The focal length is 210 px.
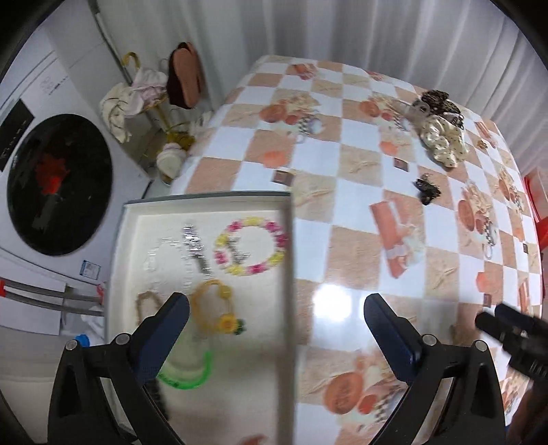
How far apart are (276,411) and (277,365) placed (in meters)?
0.058

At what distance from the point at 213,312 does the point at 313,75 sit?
0.472 metres

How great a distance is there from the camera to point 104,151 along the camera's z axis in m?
0.582

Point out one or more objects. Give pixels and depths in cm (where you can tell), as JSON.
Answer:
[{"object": "washing machine", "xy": [58, 181]}, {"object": "yellow sunflower band", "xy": [219, 308]}, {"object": "white box tray", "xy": [206, 200], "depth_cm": 22.3}, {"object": "green bangle", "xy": [192, 377]}, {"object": "pink-and-yellow bead bracelet", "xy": [250, 245]}, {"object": "silver chain", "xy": [194, 246]}]

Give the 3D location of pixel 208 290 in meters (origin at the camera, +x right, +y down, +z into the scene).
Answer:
(-0.071, 0.059, 0.207)

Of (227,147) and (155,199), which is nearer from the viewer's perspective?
(155,199)

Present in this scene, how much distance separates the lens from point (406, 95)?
0.339 metres

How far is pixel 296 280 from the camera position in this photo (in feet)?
0.707

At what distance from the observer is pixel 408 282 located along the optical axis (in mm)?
205

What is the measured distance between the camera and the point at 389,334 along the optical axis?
0.073 meters

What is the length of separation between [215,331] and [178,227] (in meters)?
0.128

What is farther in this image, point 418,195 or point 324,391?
point 418,195

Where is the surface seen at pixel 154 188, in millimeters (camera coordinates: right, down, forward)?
(-641, -240, 959)

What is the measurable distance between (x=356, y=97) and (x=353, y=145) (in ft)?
0.490

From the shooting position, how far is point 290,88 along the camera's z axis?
1.105ft

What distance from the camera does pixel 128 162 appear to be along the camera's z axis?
0.748 metres

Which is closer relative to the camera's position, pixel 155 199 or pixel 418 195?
pixel 155 199

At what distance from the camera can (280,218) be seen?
23.2 cm
